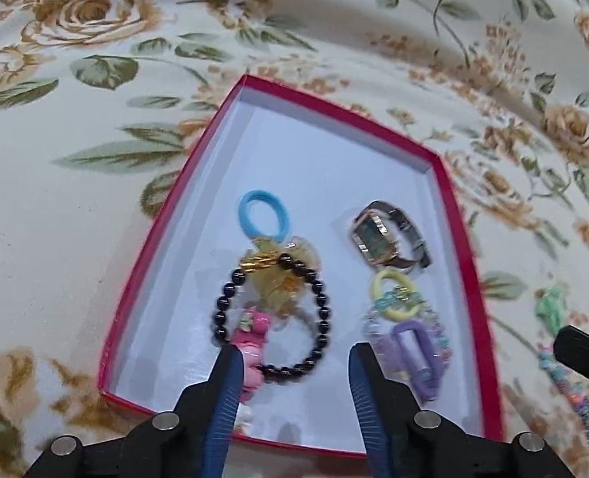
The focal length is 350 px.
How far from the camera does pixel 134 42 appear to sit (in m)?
0.341

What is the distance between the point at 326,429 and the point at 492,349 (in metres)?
0.123

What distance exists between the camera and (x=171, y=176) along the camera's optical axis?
22.6 centimetres

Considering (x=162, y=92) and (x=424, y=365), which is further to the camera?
(x=162, y=92)

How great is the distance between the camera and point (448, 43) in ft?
1.522

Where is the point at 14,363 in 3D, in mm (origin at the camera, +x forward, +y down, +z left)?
(123, 57, 136)

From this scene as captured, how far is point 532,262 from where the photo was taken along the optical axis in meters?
0.317

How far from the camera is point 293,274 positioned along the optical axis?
7.07 inches

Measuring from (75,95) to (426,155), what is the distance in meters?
0.354

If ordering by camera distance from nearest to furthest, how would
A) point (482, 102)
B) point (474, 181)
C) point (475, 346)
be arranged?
1. point (475, 346)
2. point (474, 181)
3. point (482, 102)

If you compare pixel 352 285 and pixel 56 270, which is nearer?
pixel 56 270

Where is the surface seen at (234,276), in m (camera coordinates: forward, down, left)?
(0.173, 0.019, 0.029)

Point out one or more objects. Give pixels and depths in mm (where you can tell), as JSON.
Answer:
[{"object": "purple clip", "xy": [416, 353], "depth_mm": 188}, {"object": "yellow ring chain", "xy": [396, 295]}, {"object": "shallow red box", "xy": [169, 238], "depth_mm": 193}, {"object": "watch", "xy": [384, 238], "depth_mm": 232}, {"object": "blue hair tie", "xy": [261, 215]}, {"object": "black bead bracelet", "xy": [272, 324]}]

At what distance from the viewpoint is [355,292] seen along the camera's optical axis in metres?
0.221

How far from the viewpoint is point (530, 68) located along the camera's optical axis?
498 millimetres

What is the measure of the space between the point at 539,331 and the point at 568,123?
1.750 ft

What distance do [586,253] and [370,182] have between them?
0.376 metres

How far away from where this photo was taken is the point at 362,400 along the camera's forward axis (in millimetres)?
96
